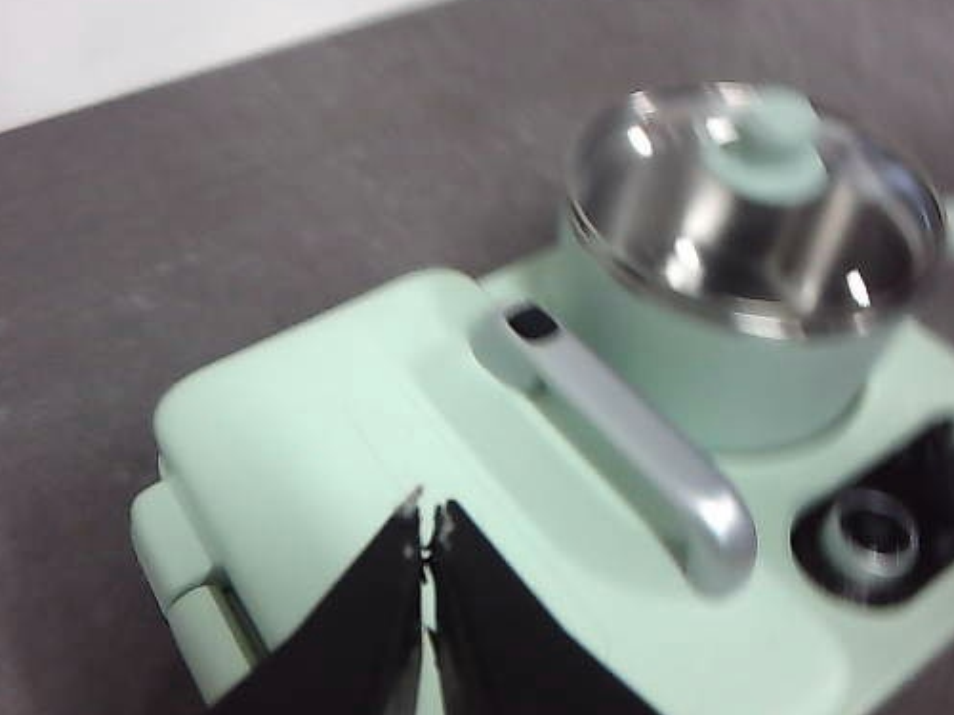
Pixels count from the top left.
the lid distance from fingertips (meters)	0.296
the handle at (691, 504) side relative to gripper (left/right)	right
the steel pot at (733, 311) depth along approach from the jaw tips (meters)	0.205
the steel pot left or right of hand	right
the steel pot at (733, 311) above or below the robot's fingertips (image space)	above
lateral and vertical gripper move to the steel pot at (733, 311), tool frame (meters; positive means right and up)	[0.115, -0.040]
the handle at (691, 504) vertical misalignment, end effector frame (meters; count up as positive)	-0.090
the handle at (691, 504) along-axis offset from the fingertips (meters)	0.150
